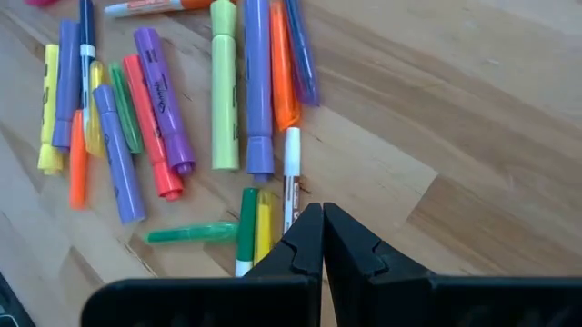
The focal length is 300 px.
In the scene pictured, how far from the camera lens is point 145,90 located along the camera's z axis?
0.226 metres

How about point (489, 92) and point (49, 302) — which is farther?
point (49, 302)

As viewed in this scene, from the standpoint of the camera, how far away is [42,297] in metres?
0.280

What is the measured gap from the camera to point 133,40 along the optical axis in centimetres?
25.3

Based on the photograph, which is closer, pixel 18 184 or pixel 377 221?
pixel 377 221

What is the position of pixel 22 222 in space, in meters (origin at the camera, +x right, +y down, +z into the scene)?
(-0.281, 0.061, 0.299)

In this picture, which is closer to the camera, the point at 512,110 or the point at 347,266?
the point at 347,266

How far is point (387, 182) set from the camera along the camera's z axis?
169 millimetres

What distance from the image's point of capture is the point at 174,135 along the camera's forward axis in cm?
21.2

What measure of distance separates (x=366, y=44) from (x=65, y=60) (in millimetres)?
268

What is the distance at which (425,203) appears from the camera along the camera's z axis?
161 millimetres

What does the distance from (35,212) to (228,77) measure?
258 millimetres

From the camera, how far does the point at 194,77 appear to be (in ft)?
0.743

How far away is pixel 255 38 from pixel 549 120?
0.168 m

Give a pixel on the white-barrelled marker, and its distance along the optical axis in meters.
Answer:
[290,177], 0.182 meters

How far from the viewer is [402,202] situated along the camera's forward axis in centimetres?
16.6

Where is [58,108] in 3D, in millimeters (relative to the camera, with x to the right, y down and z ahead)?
(-215, -50, 264)

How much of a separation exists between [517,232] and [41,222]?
1.275 ft
